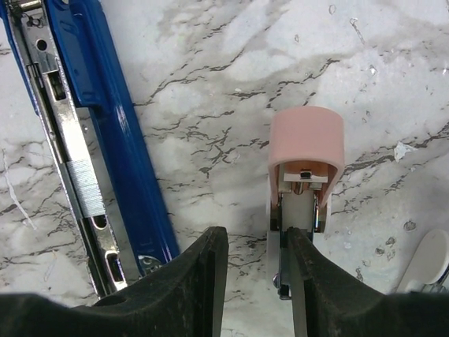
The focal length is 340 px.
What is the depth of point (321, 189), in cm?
13.2
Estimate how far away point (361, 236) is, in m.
0.170
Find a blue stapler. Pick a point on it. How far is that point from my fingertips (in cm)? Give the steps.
Where the fingertips would meet: at (256, 234), depth ≈ 14.9 cm
Blue stapler: at (61, 43), depth ≈ 12.8 cm
Forward = object depth - fingertip depth = 12.8 - 14.9 = -2.1 cm
Right of the fingertips ≈ -7.3 cm
Down from the fingertips ≈ -7.5 cm
Straight-line distance = √(forward² + right² + down²) = √((-2.1)² + (-7.3)² + (-7.5)²) = 10.7 cm
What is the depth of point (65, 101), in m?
0.133
